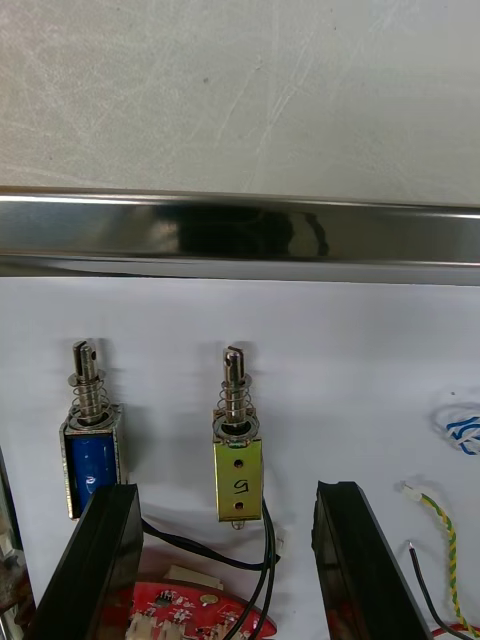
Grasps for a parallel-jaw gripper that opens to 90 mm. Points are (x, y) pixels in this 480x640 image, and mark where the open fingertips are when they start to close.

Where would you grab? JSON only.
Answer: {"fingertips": [[174, 432], [295, 424]]}

